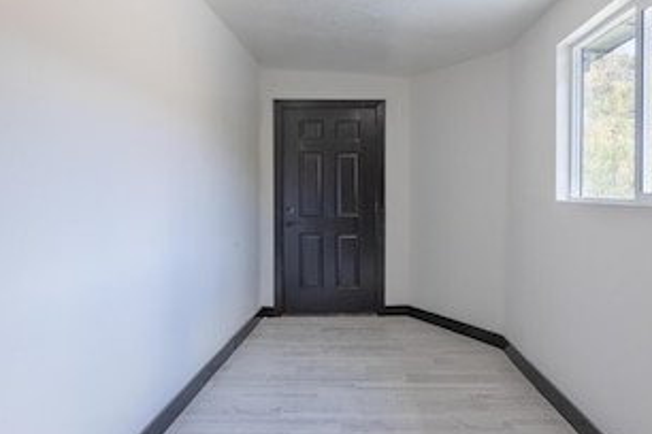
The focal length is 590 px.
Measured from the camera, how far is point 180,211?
301 centimetres

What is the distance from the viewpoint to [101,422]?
2.13 meters

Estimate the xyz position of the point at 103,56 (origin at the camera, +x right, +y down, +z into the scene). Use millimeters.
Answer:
(-767, -563, 2098)

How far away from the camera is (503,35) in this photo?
3.72 metres

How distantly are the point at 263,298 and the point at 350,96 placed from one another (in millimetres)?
1929

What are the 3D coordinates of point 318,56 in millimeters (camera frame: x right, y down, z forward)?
(-45, -1239, 4498)

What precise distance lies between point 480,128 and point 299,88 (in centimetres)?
170

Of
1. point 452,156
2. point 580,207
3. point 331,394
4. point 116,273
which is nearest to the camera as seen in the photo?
point 116,273

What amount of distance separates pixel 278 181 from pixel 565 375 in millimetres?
3068

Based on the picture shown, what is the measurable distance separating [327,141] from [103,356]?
11.2 ft

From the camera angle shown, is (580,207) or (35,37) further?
(580,207)

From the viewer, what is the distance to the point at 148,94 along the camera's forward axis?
2.53 metres

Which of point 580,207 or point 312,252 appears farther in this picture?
point 312,252

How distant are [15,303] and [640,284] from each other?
199 cm

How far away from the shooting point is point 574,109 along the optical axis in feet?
9.90

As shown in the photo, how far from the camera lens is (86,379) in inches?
79.2

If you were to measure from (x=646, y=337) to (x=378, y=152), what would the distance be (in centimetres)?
343

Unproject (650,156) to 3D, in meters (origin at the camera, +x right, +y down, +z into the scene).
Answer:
(1.24, -0.23, 2.15)

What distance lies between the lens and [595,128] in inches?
110

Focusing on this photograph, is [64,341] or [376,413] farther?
[376,413]

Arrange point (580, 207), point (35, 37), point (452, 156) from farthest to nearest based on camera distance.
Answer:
point (452, 156)
point (580, 207)
point (35, 37)

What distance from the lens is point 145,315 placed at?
256cm

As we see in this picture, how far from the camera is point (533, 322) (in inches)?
133
